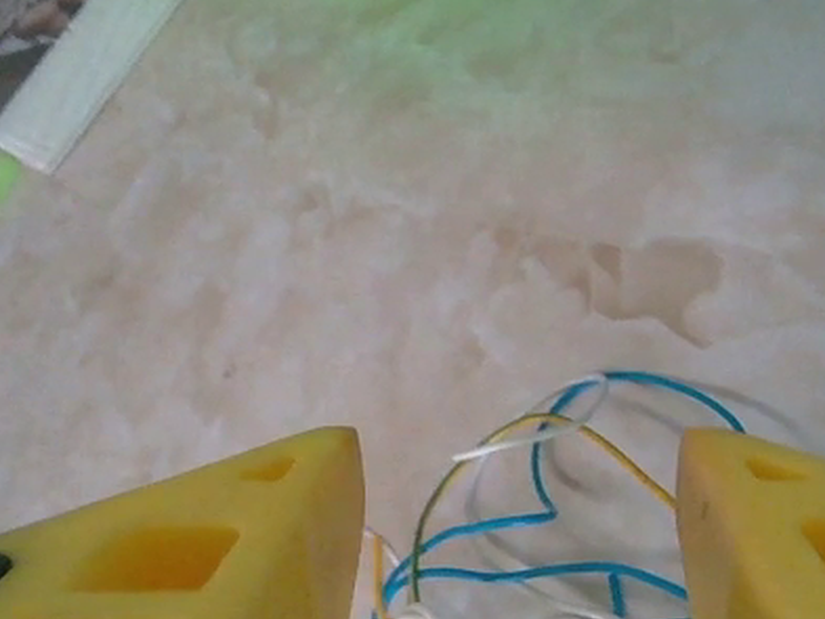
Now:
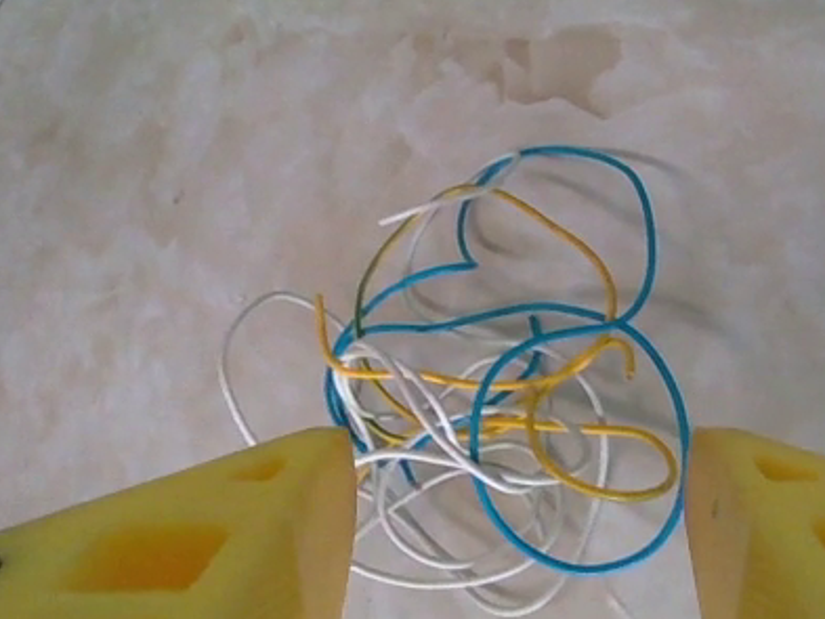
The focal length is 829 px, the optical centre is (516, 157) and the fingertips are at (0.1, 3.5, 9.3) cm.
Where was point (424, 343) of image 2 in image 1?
[488, 593]
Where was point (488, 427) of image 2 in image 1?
out of view
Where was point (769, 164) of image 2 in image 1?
out of view
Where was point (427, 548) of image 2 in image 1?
out of view
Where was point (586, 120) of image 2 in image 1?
[682, 347]
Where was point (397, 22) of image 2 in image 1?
[478, 209]
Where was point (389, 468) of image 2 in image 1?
out of view
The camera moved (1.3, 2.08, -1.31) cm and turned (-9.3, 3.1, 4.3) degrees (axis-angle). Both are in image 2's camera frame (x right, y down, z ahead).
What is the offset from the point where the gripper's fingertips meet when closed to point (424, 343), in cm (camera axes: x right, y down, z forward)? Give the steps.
In image 1: (488, 593)
Lens distortion: small
With the camera's turn undone = (488, 593) rotated by (9.3, -3.1, -4.3) degrees = (472, 437)
Shift in y = 437 - 343 = 94 px
Pixels from centre = 437 - 157 = 280 px
Depth = (focal length × move down - pixels from centre × move ahead) / shift = (829 × 2.08 - 280 × (-1.31)) / 94 = (1724.32 - (-366.8)) / 94 = 2091.12 / 94 = 22.2 cm
Right of the camera = (x - centre x) × depth / focal length = (424 - 516) × 22.2 / 829 = -2.5 cm
Down from the camera = (y - centre y) × depth / focal length = (343 - 157) × 22.2 / 829 = 5.0 cm
From the fingertips = (right, down, depth) - fingertips = (-2.5, 5.0, 22.2) - (0.1, 3.5, 9.3) = (-2.6, 1.5, 12.9) cm
If I closed now, would that point be between the fingertips? no
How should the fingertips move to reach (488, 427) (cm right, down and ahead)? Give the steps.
In image 1: out of view, so can't triangulate
Depth by eye ≈ 19.4 cm
Right of the camera = (x - centre x) × depth / focal length = (488 - 516) × 19.4 / 829 = -0.7 cm
Down from the camera = (y - centre y) × depth / focal length = (427 - 157) × 19.4 / 829 = 6.3 cm
From the fingertips = (right, down, depth) - fingertips = (-0.7, 6.3, 19.4) - (0.1, 3.5, 9.3) = (-0.8, 2.8, 10.1) cm
If I closed now, would that point be between the fingertips? no
